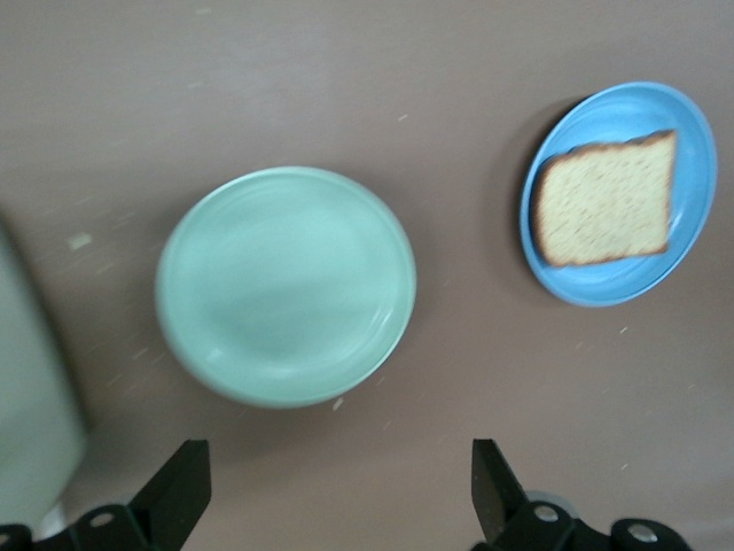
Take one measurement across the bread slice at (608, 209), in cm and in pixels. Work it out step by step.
Physical size: about 10.9 cm
Edges: (598, 144), (617, 258)
Size in the image = sqrt((617 - 598)^2 + (258 - 144)^2) = 116 px
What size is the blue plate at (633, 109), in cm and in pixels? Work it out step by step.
Physical size: about 20.3 cm
Edges: (537, 275), (700, 111)
Size in the image = sqrt((700 - 537)^2 + (275 - 111)^2) = 231 px
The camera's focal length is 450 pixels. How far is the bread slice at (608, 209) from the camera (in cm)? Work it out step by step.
Distance = focal length * physical size / size in the image = 450 * 10.9 / 116 = 42.3 cm
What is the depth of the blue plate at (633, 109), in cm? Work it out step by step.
Distance = focal length * physical size / size in the image = 450 * 20.3 / 231 = 39.5 cm
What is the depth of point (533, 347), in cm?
45.5
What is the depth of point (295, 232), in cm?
35.7
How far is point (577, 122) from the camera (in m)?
0.383
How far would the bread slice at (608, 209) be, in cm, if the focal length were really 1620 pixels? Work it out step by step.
Distance = focal length * physical size / size in the image = 1620 * 10.9 / 116 = 152.2 cm
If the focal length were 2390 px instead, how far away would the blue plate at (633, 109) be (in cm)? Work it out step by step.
Distance = focal length * physical size / size in the image = 2390 * 20.3 / 231 = 210.0 cm
